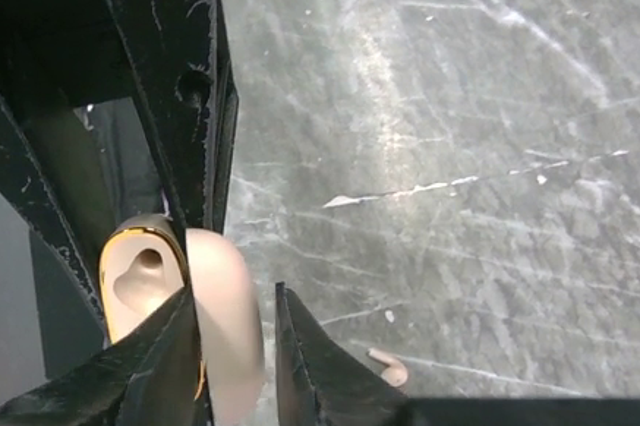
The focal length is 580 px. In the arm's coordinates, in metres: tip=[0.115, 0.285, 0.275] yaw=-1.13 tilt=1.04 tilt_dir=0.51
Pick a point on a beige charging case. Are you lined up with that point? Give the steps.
Beige charging case: pixel (145, 270)
Spot straight below the gripper: (234, 302)
Offset right in the picture ≈ -0.025 m
Offset up in the picture ≈ 0.008 m
Picture right, in the arm's axes = (cos(yaw), sin(yaw)) = (cos(-1.13), sin(-1.13)) = (0.427, -0.904)
Picture up, in the arm's axes = (-sin(yaw), cos(yaw)) = (0.904, 0.427)
Move = offset right * picture right + offset up * picture up = -0.025 * (0.427, -0.904) + 0.008 * (0.904, 0.427) = (-0.003, 0.026) m
New position = tip + move = (0.115, 0.285) + (-0.003, 0.026) = (0.112, 0.311) m
Distance to move = sqrt((-0.003)^2 + 0.026^2) = 0.026 m
Lined up (within 0.02 m)? 0.026 >= 0.02, so no
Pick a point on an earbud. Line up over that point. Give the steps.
Earbud: pixel (399, 369)
Spot straight below the gripper: (234, 302)
Offset right in the picture ≈ 0.067 m
Offset up in the picture ≈ -0.035 m
Picture right, in the arm's axes = (cos(yaw), sin(yaw)) = (cos(-1.13), sin(-1.13)) = (0.427, -0.904)
Picture up, in the arm's axes = (-sin(yaw), cos(yaw)) = (0.904, 0.427)
Move = offset right * picture right + offset up * picture up = 0.067 * (0.427, -0.904) + (-0.035) * (0.904, 0.427) = (-0.003, -0.076) m
New position = tip + move = (0.115, 0.285) + (-0.003, -0.076) = (0.112, 0.209) m
Distance to move = sqrt((-0.003)^2 + (-0.076)^2) = 0.076 m
Lined up already (within 0.02 m)? 0.076 >= 0.02, so no
